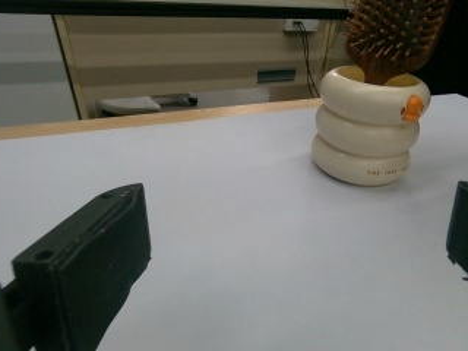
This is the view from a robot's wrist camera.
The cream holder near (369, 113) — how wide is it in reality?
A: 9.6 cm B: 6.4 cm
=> A
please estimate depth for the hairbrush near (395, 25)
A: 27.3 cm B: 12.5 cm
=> A
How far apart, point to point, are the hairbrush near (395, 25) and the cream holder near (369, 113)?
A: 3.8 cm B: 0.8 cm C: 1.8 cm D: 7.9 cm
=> D
